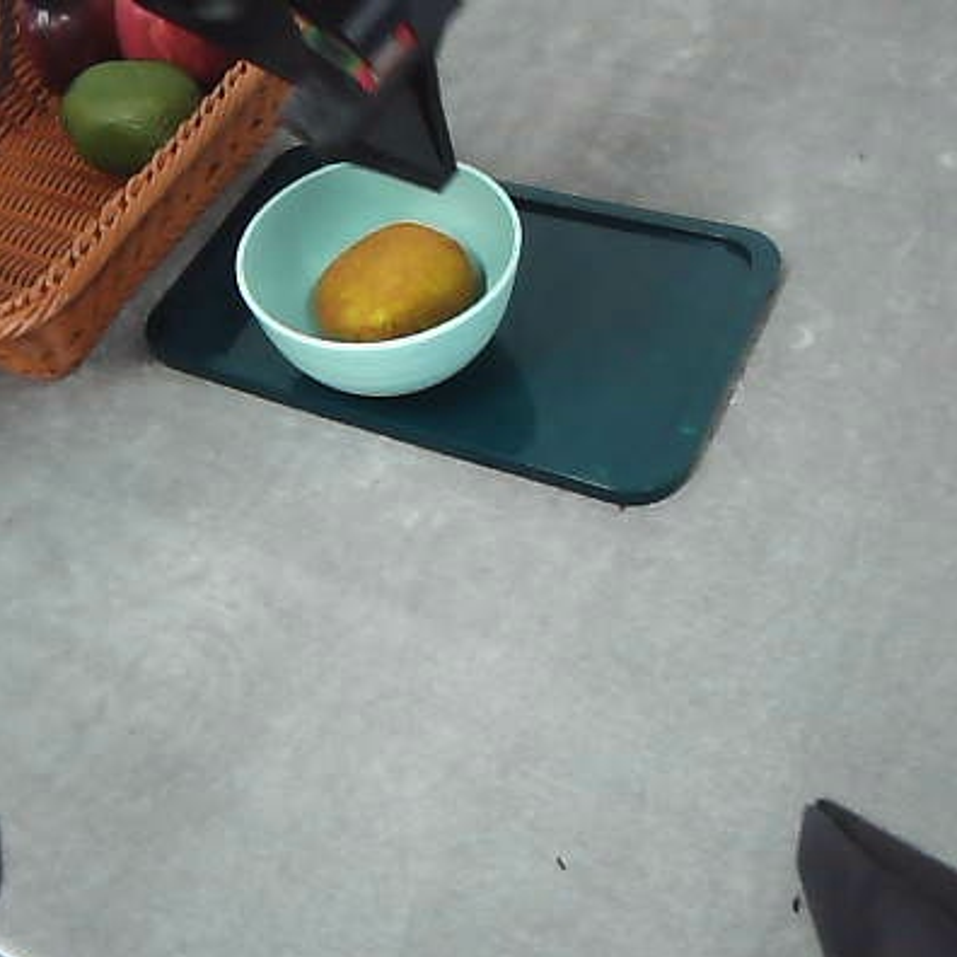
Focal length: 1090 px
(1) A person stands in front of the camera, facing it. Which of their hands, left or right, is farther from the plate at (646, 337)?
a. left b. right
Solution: b
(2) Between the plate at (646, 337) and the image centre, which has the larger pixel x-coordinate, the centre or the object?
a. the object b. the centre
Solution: a
